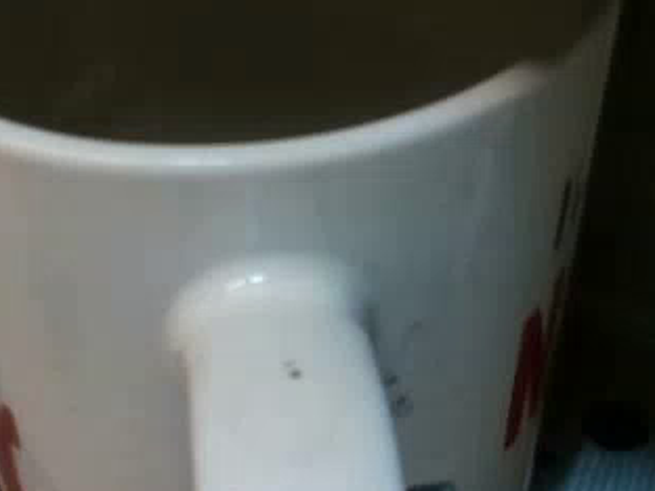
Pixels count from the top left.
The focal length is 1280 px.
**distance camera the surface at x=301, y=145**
Looks like 11.0 cm.

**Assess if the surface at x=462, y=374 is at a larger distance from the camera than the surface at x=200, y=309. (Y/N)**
Y

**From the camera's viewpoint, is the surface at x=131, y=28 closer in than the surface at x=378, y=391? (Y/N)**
N

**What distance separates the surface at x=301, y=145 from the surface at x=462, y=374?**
Close to 4.2 cm.

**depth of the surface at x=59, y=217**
11.4 cm.

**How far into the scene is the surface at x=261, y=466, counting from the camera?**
Looks like 9.6 cm.

